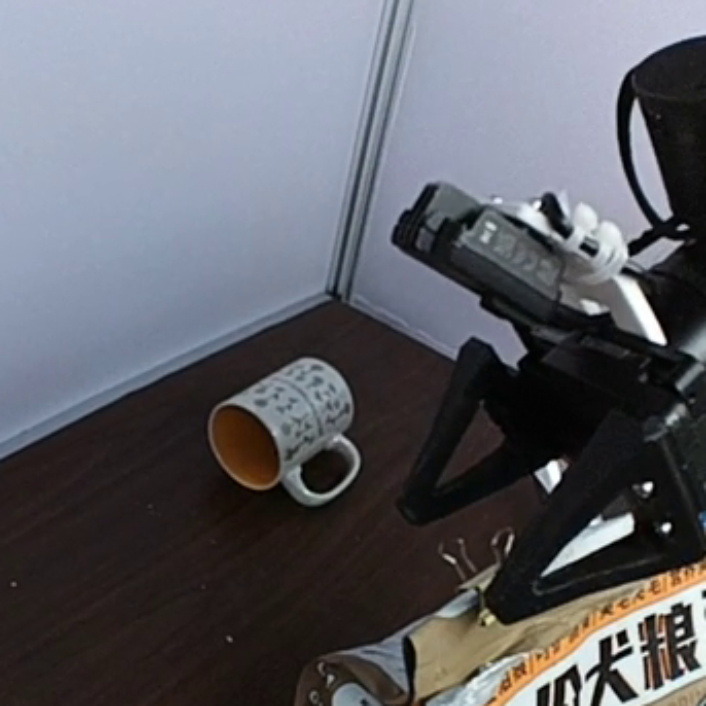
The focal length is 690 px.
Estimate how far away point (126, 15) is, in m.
0.507
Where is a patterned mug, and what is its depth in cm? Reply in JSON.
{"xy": [293, 414], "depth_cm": 60.9}
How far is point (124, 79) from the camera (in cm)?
54.4
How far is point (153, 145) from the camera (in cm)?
61.5
